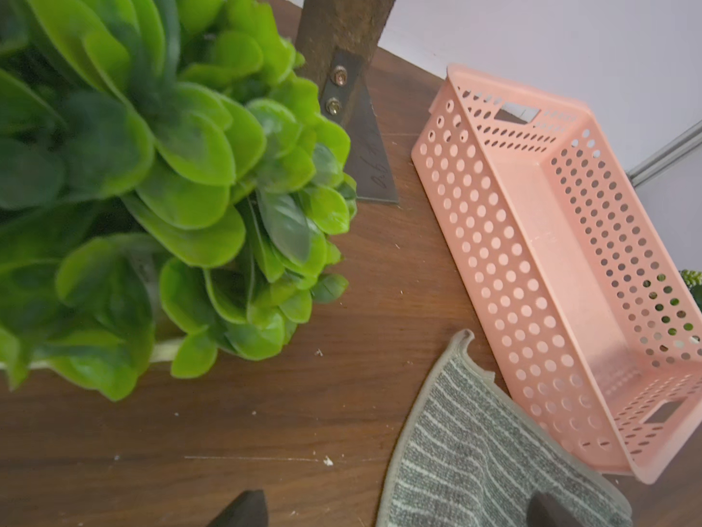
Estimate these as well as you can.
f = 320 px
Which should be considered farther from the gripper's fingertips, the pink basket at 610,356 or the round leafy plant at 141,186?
The pink basket.
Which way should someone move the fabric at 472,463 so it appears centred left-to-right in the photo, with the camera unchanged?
Left.
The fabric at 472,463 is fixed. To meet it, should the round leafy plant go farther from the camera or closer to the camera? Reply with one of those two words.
Farther.
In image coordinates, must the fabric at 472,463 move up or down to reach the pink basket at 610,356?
Up.
